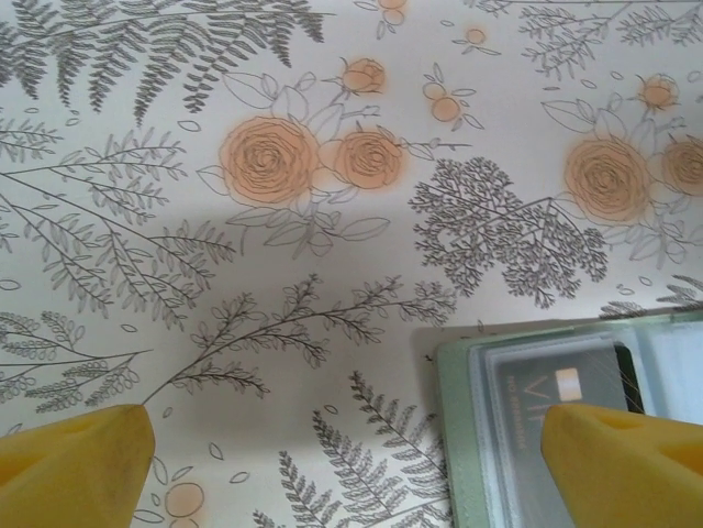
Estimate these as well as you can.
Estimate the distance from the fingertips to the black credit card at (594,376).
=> 10.7 centimetres.
